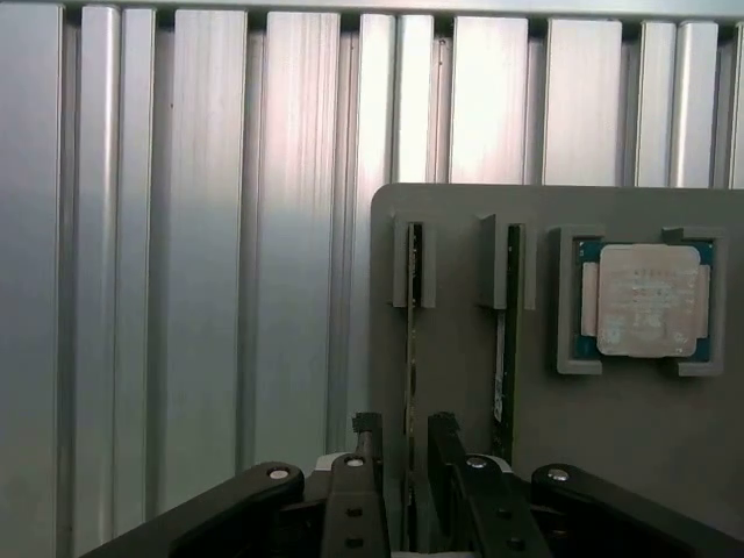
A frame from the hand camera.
If the photo were flipped vertically, which side would the silver processor chip near <646, 299> be on, right or left?
Answer:
right
Suppose the silver processor chip near <646, 299> got nudged directly away from the ram. Would it move to the left or right in the image?
Answer:
right
